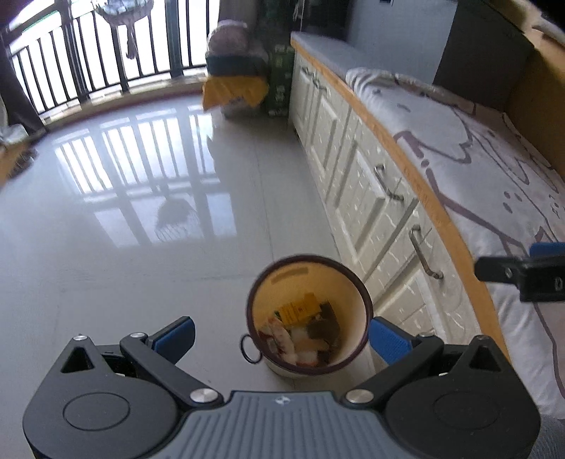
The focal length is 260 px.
Which is closer: the spot at <436, 222>, the spot at <147, 364>?
The spot at <147, 364>
Which is further off, the spot at <344, 139> or the spot at <249, 213>?
The spot at <249, 213>
The spot at <405, 95> and the spot at <249, 213>: distance?
0.673m
which one closer to camera, the spot at <241, 84> or the spot at <405, 95>?
The spot at <405, 95>
What distance separates the spot at <147, 364> from the spot at <436, 222>?
0.378m
how far the spot at <408, 57> from the spot at <344, 139>
0.358m
What's the z-distance of the spot at <408, 57> from the camera?
0.547m
